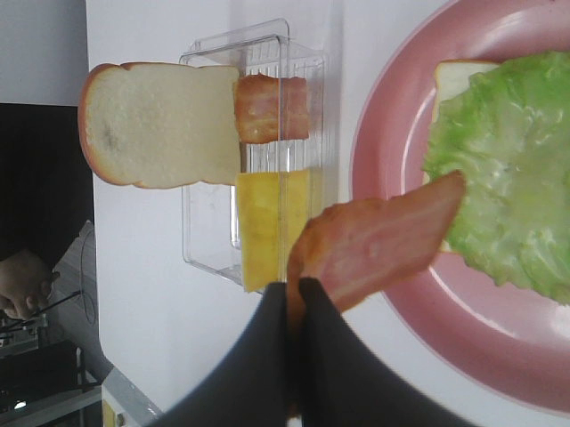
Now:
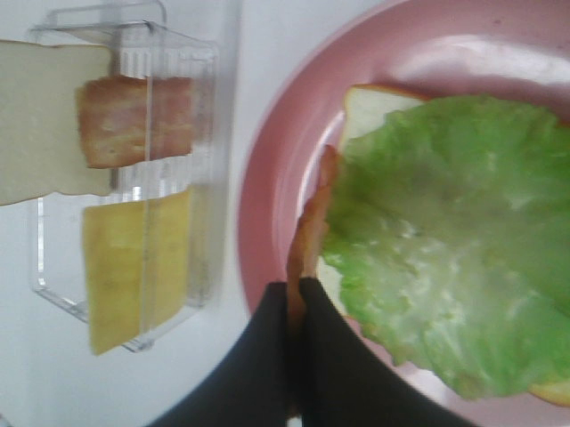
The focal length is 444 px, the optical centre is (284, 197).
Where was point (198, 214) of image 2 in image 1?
[314, 189]
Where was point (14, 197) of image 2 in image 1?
[175, 183]
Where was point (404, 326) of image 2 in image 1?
[502, 250]
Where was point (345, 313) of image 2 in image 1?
[449, 250]
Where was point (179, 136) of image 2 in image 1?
[299, 123]
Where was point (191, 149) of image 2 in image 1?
[308, 136]
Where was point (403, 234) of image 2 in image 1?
[494, 171]
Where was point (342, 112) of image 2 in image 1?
[433, 88]
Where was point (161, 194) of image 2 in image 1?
[288, 169]
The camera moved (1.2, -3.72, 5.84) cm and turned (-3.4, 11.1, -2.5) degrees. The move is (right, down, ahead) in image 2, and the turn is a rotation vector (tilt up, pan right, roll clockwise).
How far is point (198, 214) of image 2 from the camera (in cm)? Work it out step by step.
Same point in image 1: (314, 189)
Lens distortion: small
With the camera's turn undone = (314, 189) rotated by (3.4, -11.1, 2.5) degrees = (229, 162)
Disparity in y = 162 − 214 = -52 px
Pixels from centre = 162 − 197 = -35 px
Depth = (focal length × move down − pixels from centre × move ahead) / disparity = (444 × (-3.72) − (-35) × 5.84) / (-52) = (-1651.68 − (-204.4)) / (-52) = -1447.28 / (-52) = 27.8 cm
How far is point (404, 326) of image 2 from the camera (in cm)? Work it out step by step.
Same point in image 1: (502, 250)
Lens distortion: small
With the camera's turn undone = (502, 250) rotated by (3.4, -11.1, 2.5) degrees = (401, 228)
Disparity in y = 228 − 326 = -98 px
Pixels from centre = 228 − 197 = 31 px
Depth = (focal length × move down − pixels from centre × move ahead) / disparity = (444 × (-3.72) − 31 × 5.84) / (-98) = (-1651.68 − 181.04) / (-98) = -1832.72 / (-98) = 18.7 cm
